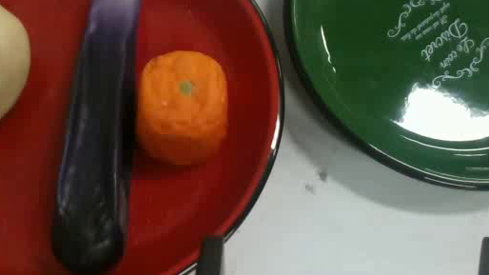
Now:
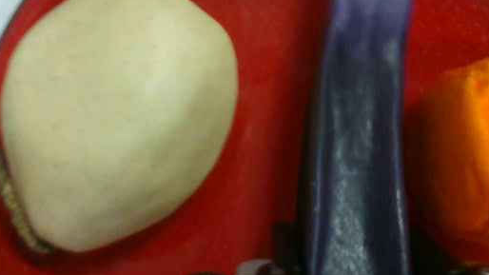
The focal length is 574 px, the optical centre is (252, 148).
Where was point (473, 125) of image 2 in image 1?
[144, 88]
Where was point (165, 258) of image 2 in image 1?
out of view
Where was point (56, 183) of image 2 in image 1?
out of view
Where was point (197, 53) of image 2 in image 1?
out of view
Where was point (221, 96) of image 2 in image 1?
[11, 62]
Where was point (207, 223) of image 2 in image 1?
[7, 142]
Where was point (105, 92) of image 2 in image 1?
out of view
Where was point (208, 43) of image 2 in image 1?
[3, 29]
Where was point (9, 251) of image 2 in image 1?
out of view
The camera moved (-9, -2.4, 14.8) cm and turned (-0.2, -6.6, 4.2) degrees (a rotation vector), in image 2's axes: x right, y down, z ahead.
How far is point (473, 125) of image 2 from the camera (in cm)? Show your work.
Same point in image 1: (144, 88)
Lens distortion: small
Without the rotation = (144, 88) rotated by (0.2, 6.6, -4.2) degrees = (207, 92)
Disparity in x = 207 - 473 = -266 px
Pixels from centre = 207 - 252 = -45 px
Depth = (focal length * move right - pixels from centre * move ahead) / disparity = (574 * (-9) - (-45) * 14.8) / (-266) = (-5166 - (-666)) / (-266) = -4500 / (-266) = 16.9 cm
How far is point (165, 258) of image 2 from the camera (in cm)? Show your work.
Same point in image 1: out of view, so can't triangulate
Estimated depth ~ 21.7 cm
